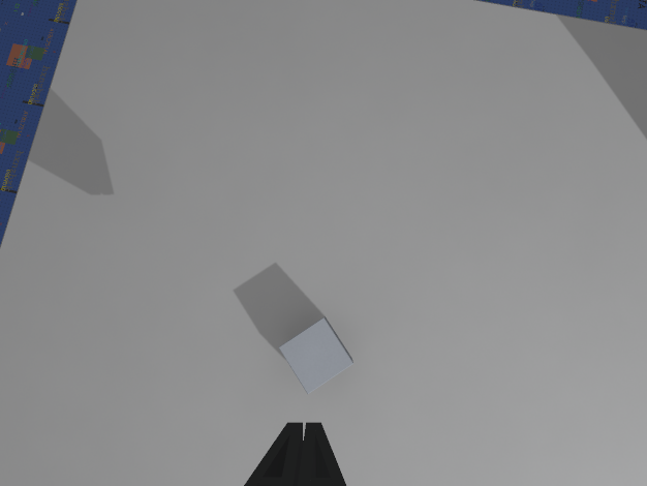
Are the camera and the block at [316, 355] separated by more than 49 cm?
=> No
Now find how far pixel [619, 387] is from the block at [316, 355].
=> About 13.9 cm
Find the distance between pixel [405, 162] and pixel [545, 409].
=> About 13.1 cm
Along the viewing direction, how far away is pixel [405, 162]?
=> About 23.2 cm
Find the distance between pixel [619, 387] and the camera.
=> About 21.4 cm
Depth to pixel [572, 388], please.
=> About 21.4 cm
